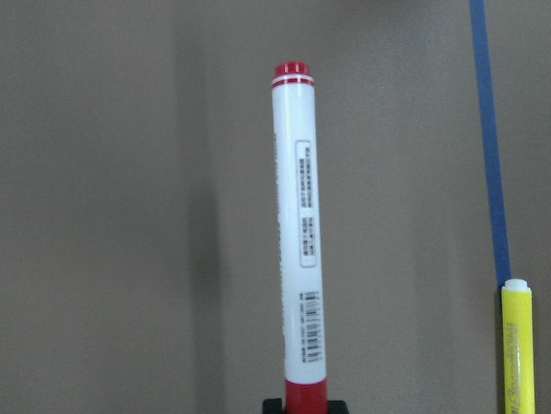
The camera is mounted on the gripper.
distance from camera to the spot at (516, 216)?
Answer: Roughly 248 mm from the viewpoint.
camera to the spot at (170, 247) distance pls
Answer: Depth: 224 mm.
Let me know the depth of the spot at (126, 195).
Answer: Roughly 223 mm from the viewpoint.
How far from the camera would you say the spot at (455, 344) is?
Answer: About 238 mm.
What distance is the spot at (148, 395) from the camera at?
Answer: That's 218 mm.
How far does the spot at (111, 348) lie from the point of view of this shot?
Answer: The camera is 218 mm from the spot at (111, 348).
